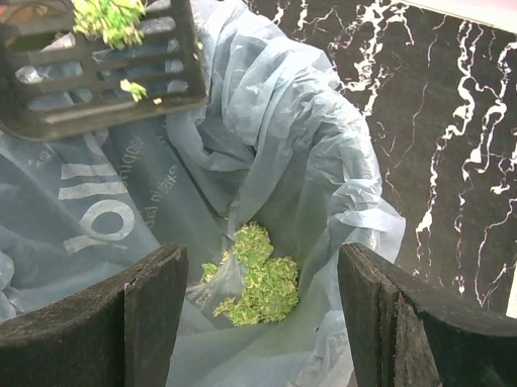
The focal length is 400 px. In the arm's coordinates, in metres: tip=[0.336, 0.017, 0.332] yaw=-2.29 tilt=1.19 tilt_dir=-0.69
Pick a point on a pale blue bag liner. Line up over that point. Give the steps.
Pale blue bag liner: pixel (49, 219)
Spot straight below the gripper: (274, 295)
Offset right in the picture ~ -0.146 m
Offset up in the picture ~ 0.037 m
Picture right, in the arm's axes = (cos(yaw), sin(yaw)) = (cos(-2.29), sin(-2.29)) = (-0.659, -0.752)
Picture up, in the arm's axes = (-sin(yaw), cos(yaw)) = (0.752, -0.659)
Move = offset right * picture right + offset up * picture up = -0.146 * (-0.659, -0.752) + 0.037 * (0.752, -0.659) = (0.124, 0.085) m
New position = tip + move = (0.336, 0.017) + (0.124, 0.085) = (0.460, 0.102) m
Length of the move = sqrt(0.124**2 + 0.085**2) = 0.150 m
Already lined up (within 0.02 m)? 0.150 >= 0.02, so no
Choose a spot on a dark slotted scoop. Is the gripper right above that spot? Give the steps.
Dark slotted scoop: pixel (49, 103)
Spot straight below the gripper: (274, 295)
Offset right in the picture ~ -0.119 m
Offset up in the picture ~ 0.089 m
Picture right, in the arm's axes = (cos(yaw), sin(yaw)) = (cos(-2.29), sin(-2.29)) = (-0.659, -0.752)
Picture up, in the arm's axes = (-sin(yaw), cos(yaw)) = (0.752, -0.659)
Move = offset right * picture right + offset up * picture up = -0.119 * (-0.659, -0.752) + 0.089 * (0.752, -0.659) = (0.145, 0.031) m
New position = tip + move = (0.336, 0.017) + (0.145, 0.031) = (0.481, 0.048) m
Length of the move = sqrt(0.145**2 + 0.031**2) = 0.148 m
Lined up (within 0.02 m)? 0.148 >= 0.02, so no
